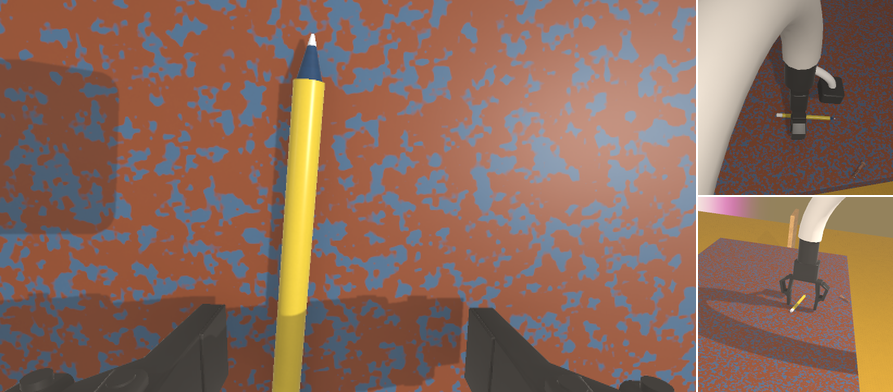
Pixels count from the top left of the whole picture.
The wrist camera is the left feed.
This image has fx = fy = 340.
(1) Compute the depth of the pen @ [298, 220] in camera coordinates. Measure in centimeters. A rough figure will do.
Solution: 9 cm.
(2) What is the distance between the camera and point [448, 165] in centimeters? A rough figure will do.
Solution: 10 cm.
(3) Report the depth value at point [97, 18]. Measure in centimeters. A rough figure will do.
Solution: 9 cm.
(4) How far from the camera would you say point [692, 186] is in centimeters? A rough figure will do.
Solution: 10 cm.
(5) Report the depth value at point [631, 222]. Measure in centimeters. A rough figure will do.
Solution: 10 cm.
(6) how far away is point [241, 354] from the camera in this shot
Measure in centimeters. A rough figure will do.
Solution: 11 cm.
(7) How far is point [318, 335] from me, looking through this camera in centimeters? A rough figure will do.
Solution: 11 cm.
